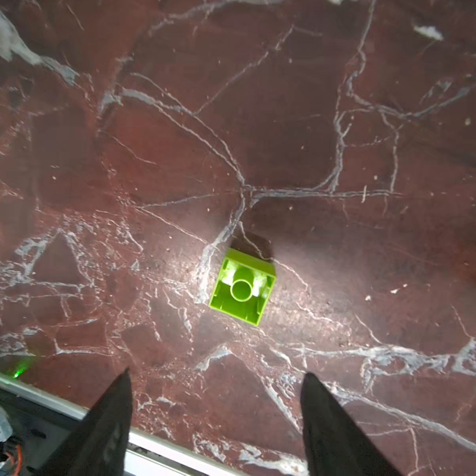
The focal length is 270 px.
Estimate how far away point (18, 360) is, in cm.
23.0
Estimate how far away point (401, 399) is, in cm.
17.7
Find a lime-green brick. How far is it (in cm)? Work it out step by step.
Position in the image: (246, 278)
Edges: (218, 277), (269, 296)
Span in the image = sqrt((269 - 218)**2 + (296 - 277)**2) = 54 px
Physical span ~ 3.2 cm
Depth = focal length * physical span / span in the image = 270 * 3.2 / 54 = 16.0 cm
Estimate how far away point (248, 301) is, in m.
0.162
